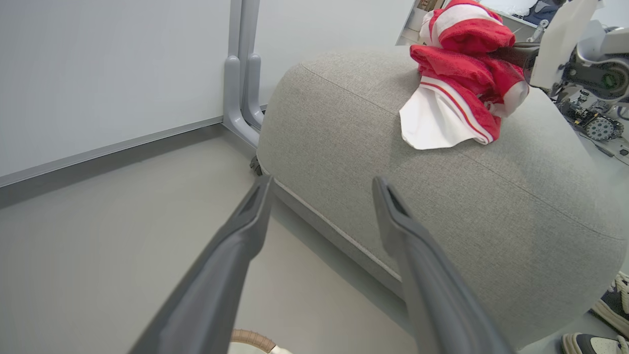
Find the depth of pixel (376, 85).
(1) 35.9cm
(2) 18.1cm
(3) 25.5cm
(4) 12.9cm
1
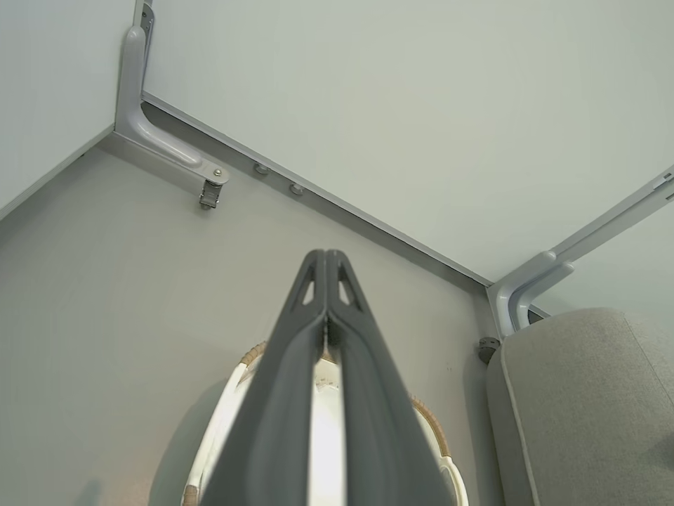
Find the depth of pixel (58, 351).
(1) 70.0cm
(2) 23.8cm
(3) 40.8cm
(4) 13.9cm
3
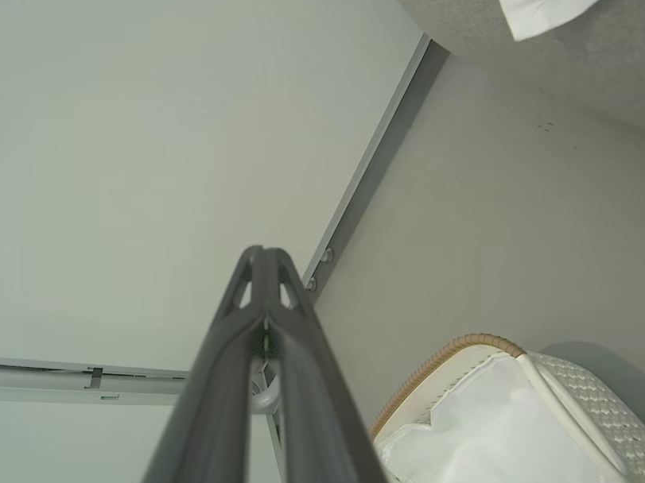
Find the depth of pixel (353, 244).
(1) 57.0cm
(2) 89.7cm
2
